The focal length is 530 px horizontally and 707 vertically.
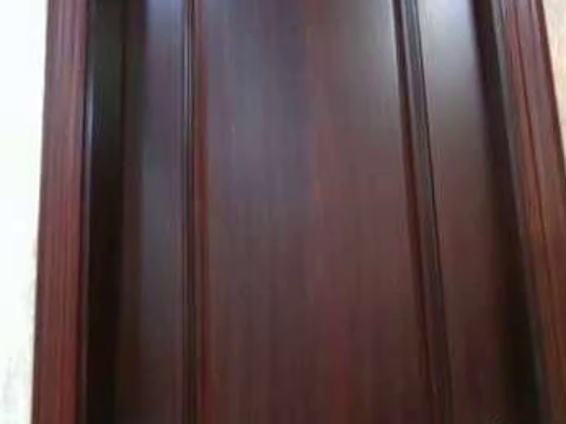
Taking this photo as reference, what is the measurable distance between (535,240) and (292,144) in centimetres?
44.9

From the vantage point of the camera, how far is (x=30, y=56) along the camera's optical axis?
3.353ft

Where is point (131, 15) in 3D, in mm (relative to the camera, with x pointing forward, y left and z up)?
(1138, 296, 290)

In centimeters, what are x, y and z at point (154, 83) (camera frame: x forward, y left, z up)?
(109.2, 24.4, 18.3)

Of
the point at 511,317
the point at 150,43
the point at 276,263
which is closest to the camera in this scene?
the point at 511,317

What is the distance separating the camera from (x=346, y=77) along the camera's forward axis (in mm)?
1016

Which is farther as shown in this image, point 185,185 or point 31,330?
point 185,185

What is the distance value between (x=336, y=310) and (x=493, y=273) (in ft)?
0.885

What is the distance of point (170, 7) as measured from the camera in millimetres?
1134

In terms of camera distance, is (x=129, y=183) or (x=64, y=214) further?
(x=129, y=183)

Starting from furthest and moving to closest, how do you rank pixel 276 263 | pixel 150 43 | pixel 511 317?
pixel 150 43
pixel 276 263
pixel 511 317

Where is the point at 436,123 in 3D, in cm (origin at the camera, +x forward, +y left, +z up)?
(95.1, -27.8, 12.0)

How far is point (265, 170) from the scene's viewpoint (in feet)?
3.290

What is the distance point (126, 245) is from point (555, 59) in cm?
77.3

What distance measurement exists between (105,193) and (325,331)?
421 mm

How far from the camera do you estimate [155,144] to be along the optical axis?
1055 mm

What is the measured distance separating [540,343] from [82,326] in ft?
2.281

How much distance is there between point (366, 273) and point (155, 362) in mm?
383

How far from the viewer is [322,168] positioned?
3.215 ft

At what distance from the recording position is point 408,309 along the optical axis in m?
0.881

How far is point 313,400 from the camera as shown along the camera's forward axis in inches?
34.58

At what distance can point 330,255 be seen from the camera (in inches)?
36.81

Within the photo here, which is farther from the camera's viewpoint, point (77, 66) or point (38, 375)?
point (77, 66)
